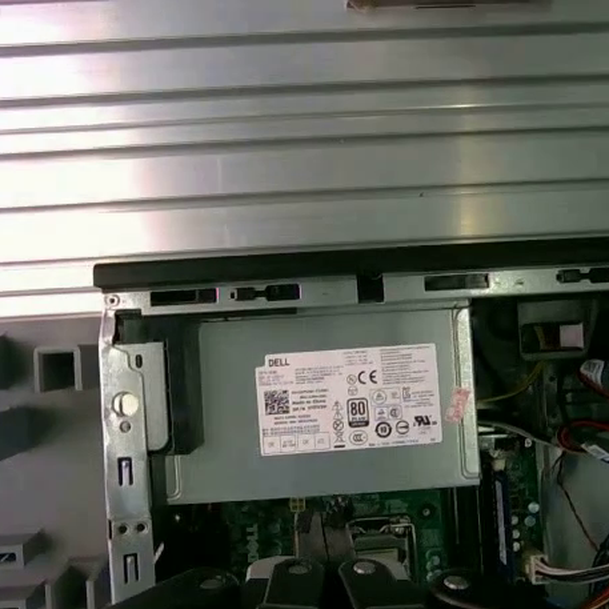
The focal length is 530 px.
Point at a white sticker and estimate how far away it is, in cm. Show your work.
Location: (348, 399)
Opposite edges: (259, 406), (438, 393)
Apparent size = sqrt((438 - 259)**2 + (406 - 393)**2) = 179 px
Physical size ~ 7.6 cm
Depth = focal length * physical size / apparent size = 530 * 7.6 / 179 = 22.5 cm
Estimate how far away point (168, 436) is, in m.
0.21
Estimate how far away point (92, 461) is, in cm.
37.0
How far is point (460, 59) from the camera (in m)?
0.39
